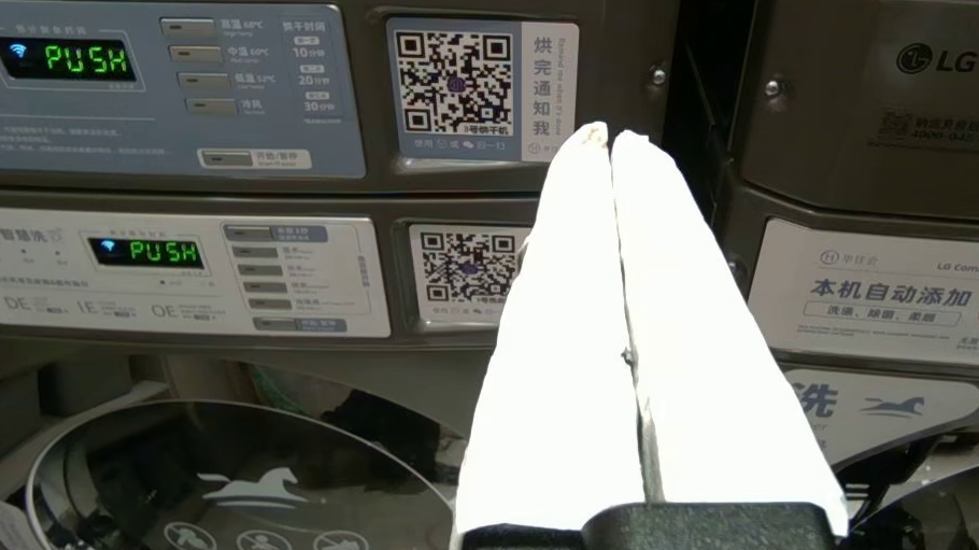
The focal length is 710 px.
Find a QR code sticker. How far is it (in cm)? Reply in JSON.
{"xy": [455, 65], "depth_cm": 37.8}
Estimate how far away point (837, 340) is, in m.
0.48
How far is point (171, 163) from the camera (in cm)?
40.9
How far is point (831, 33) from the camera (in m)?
0.37
